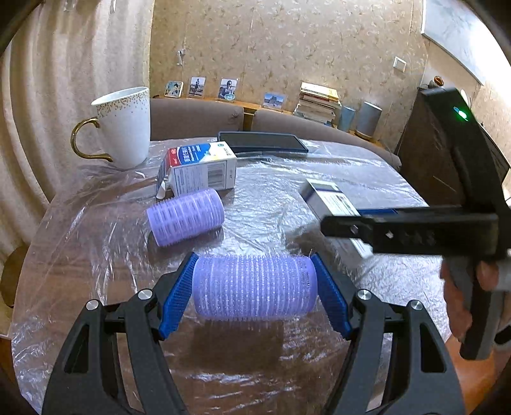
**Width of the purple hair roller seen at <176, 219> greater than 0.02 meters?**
Yep

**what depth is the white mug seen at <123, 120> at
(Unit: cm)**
Roughly 19.2 centimeters

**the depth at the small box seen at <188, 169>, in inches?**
Roughly 7.8 inches

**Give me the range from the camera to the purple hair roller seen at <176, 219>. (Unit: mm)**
Roughly 157 millimeters

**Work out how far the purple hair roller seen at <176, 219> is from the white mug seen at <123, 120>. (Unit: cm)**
Roughly 16.4 centimeters

